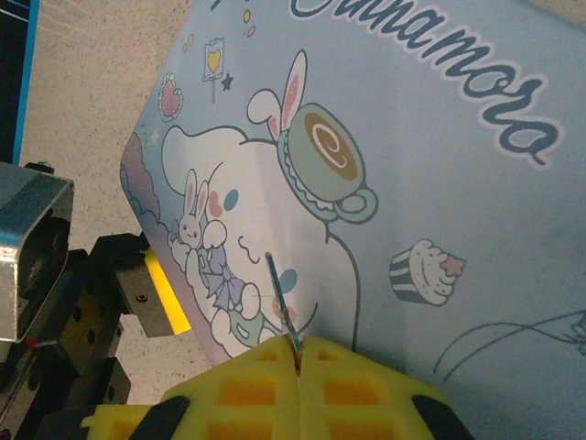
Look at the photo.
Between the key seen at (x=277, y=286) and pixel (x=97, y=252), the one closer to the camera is the key seen at (x=277, y=286).
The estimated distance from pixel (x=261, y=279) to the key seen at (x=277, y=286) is 0.007m.
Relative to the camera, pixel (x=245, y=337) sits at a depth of 0.111m.
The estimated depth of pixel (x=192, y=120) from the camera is 0.133m.
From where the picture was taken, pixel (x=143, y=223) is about 0.151m away.
